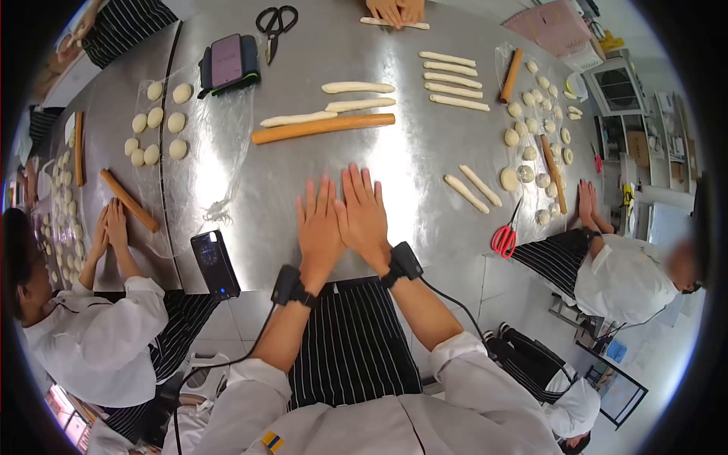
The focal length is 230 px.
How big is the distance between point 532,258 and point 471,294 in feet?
3.261

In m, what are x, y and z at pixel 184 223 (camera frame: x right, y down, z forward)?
(-0.400, -0.016, 0.430)

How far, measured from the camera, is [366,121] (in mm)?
449

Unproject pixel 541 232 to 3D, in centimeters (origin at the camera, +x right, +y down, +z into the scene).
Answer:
(61.9, 0.8, 60.3)

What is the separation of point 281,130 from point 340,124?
0.124 metres

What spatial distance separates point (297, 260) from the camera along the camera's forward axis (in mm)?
496

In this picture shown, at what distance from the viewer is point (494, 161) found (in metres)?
0.532

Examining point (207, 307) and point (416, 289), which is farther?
point (207, 307)

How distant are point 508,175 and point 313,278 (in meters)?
0.577

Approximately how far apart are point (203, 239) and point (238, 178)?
0.527 ft

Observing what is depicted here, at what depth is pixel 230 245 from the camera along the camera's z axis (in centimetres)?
213.9

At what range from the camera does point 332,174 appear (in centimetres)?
46.9

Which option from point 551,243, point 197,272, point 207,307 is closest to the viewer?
point 197,272

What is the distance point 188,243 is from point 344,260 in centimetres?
37.4

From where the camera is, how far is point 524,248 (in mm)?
797

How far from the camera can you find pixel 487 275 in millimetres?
1632

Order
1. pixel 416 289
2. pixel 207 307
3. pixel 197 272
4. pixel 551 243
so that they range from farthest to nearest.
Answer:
pixel 551 243 > pixel 207 307 > pixel 197 272 > pixel 416 289

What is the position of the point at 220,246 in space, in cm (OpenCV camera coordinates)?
(-30.4, 3.6, 45.1)

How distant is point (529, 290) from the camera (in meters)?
1.681

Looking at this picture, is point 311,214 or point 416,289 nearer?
point 416,289

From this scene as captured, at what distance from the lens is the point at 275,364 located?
337 millimetres

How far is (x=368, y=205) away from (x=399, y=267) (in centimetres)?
14.1
